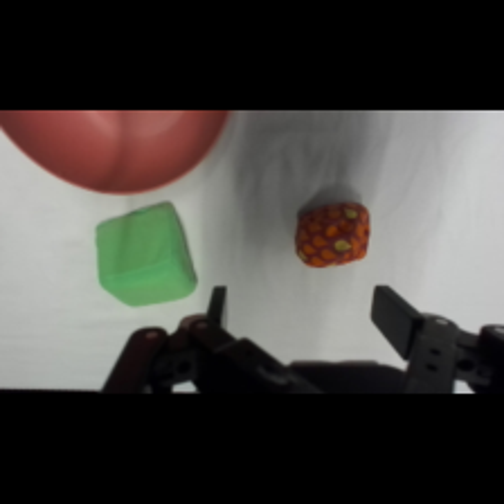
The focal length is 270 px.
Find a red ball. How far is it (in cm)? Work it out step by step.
Location: (334, 235)
Endpoints: (295, 235), (367, 235)
Apparent size = 367 - 295 = 72 px
Physical size: about 6.3 cm
Depth = focal length * physical size / apparent size = 270 * 6.3 / 72 = 23.6 cm
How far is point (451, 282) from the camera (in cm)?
31.3
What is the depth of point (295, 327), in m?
0.331
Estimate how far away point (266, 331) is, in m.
0.333
